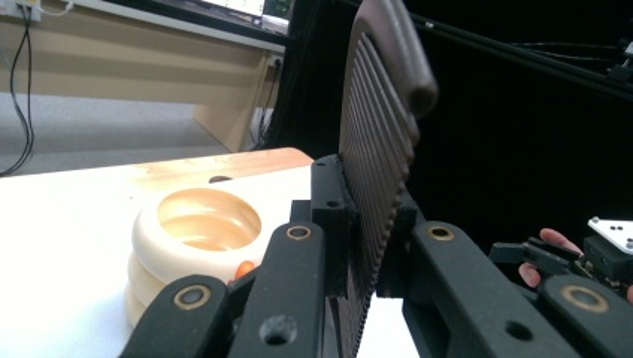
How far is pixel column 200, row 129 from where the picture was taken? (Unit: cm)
219.0
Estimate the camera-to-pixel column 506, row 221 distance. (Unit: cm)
108.4
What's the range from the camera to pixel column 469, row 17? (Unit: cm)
107.7
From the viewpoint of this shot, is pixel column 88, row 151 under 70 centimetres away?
no
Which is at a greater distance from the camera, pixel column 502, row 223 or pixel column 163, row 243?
pixel column 502, row 223
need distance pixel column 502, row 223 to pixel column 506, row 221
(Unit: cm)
1.5
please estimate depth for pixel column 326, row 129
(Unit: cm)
151.5
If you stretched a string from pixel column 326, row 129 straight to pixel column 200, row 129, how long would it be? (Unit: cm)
107.4
